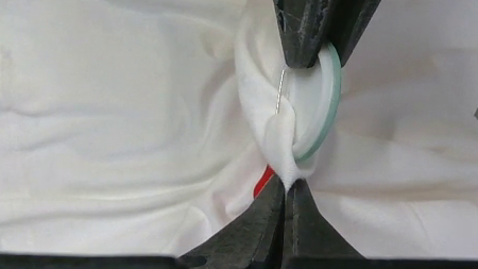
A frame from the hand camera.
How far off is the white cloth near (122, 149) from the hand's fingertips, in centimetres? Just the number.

17.4

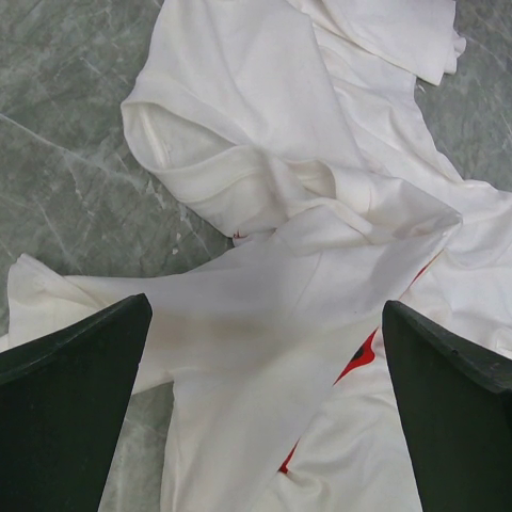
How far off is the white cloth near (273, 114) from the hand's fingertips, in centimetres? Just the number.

20.5

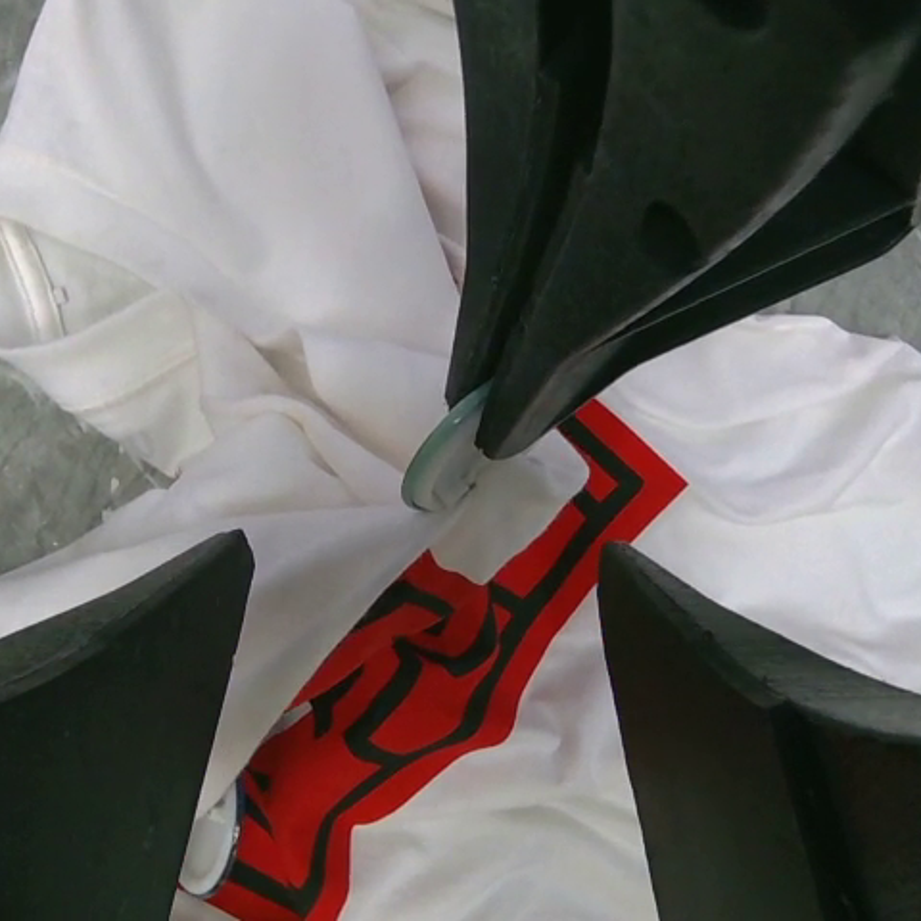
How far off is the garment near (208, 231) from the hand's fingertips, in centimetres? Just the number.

17.0

